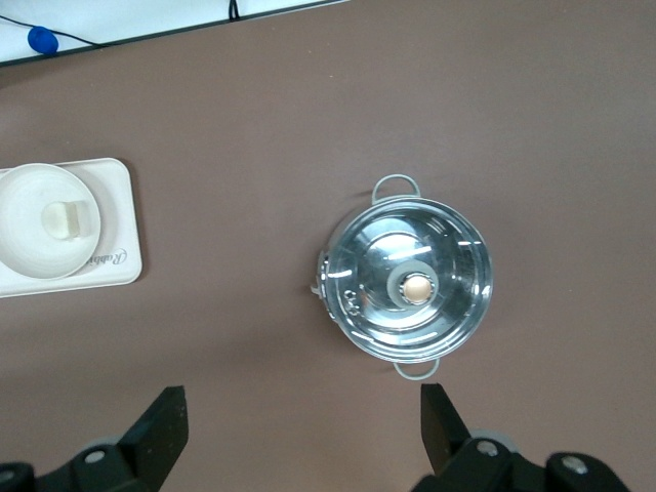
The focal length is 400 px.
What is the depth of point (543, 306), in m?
0.714
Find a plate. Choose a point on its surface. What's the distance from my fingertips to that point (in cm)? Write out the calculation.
Where the fingertips would meet: at (304, 392), depth ≈ 16.4 cm
Plate: at (48, 209), depth ≈ 66.2 cm
Forward = object depth - fingertip depth = 66.2 - 16.4 = 49.8 cm
Right of the fingertips ≈ -46.4 cm
Down from the fingertips ≈ -12.4 cm
Total distance = √(forward² + right² + down²) = √(49.8² + (-46.4)² + (-12.4)²) = 69.2 cm
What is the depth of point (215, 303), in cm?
71.0
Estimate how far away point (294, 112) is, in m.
0.685
